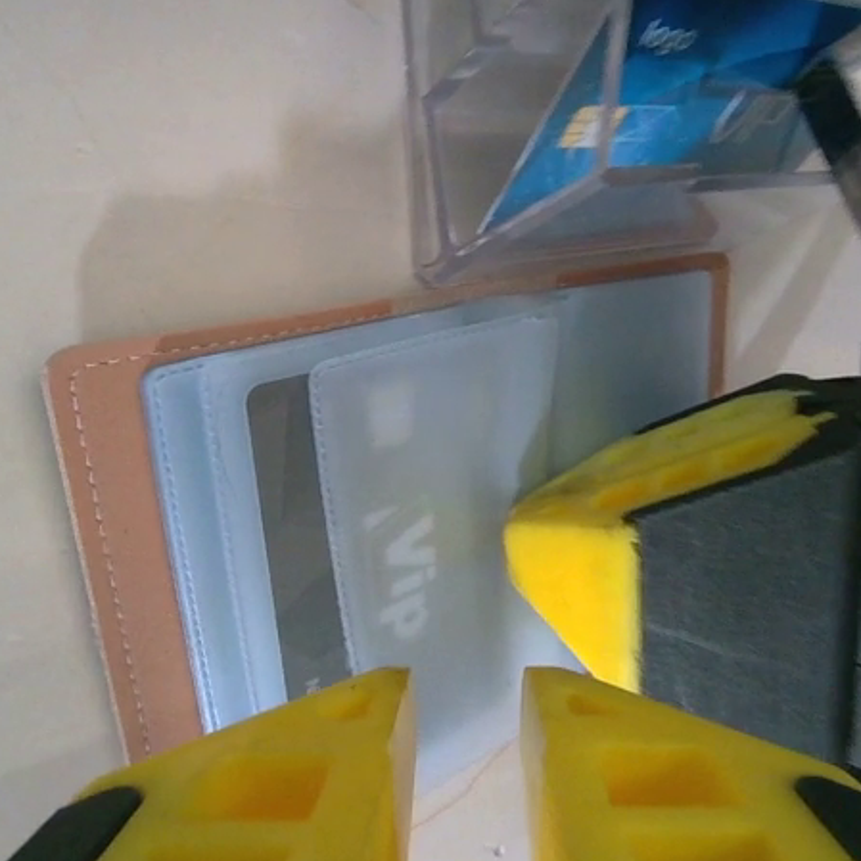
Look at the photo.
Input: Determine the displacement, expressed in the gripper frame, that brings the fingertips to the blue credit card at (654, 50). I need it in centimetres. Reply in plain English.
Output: Travel 3.2 cm right, 7.4 cm up and 7.3 cm forward.
